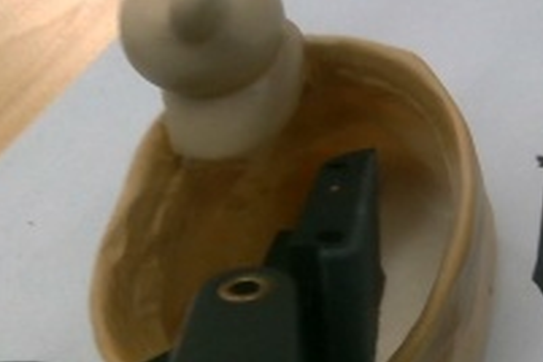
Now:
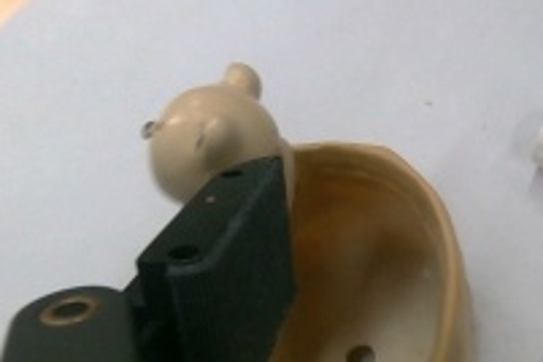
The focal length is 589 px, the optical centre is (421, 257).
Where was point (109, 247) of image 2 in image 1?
out of view
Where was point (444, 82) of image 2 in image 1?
out of view
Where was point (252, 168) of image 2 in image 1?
on the gripper
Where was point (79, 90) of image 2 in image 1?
hidden
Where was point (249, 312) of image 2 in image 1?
on the gripper
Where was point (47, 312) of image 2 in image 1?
on the gripper
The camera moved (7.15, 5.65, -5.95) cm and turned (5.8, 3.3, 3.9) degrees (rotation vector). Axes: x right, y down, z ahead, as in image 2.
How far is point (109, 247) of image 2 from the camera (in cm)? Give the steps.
In image 1: out of view, so can't triangulate
Estimated depth ≈ 22.6 cm
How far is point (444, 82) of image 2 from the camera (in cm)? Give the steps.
In image 1: out of view, so can't triangulate
Estimated depth ≈ 24.0 cm
